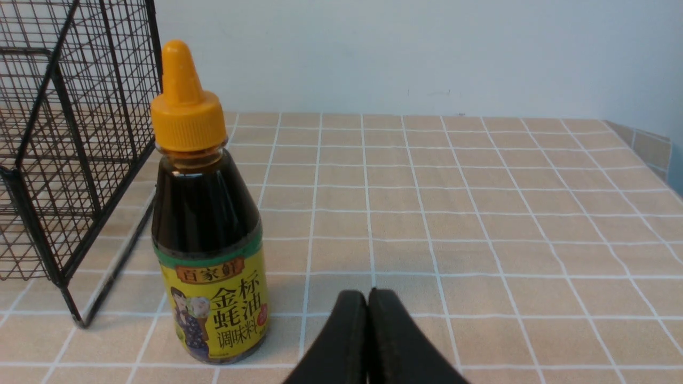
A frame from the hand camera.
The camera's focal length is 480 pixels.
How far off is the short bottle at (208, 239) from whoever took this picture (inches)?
9.3
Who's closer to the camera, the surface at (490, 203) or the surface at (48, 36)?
surface at (490, 203)
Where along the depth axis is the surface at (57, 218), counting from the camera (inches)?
16.0
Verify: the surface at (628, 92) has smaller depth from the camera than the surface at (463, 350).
No.
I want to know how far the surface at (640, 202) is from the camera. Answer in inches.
17.8
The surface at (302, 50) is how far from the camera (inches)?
21.6
